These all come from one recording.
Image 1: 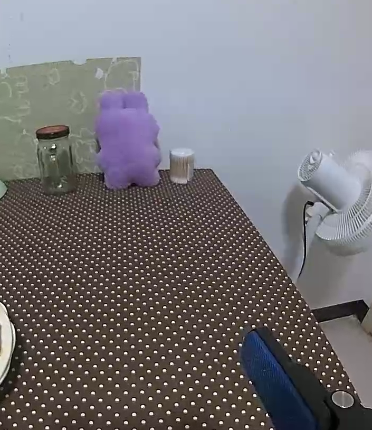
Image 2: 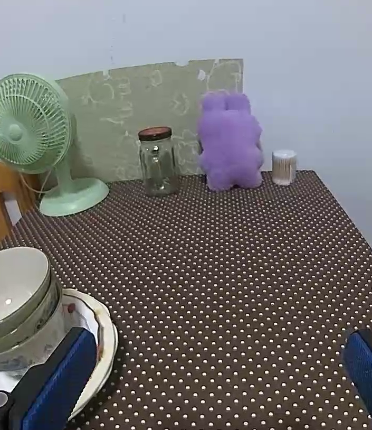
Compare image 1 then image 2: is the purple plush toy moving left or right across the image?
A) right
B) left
A) right

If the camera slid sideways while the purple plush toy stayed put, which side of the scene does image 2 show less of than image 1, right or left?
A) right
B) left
A) right

